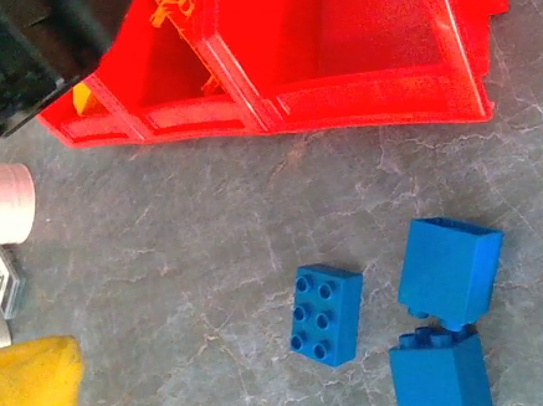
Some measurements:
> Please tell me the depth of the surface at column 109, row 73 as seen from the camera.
32.0 centimetres from the camera.
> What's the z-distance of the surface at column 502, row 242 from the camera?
Looks like 21.2 centimetres.
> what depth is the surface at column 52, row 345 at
It's about 9.1 centimetres away.
